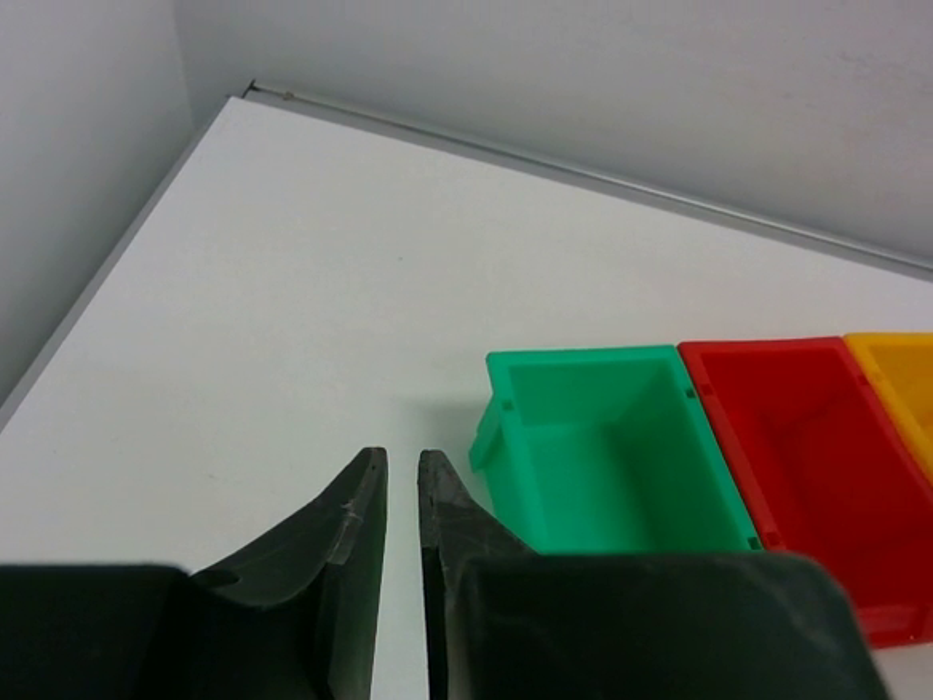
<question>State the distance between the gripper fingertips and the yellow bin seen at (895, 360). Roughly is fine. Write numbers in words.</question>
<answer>Forty-two centimetres</answer>
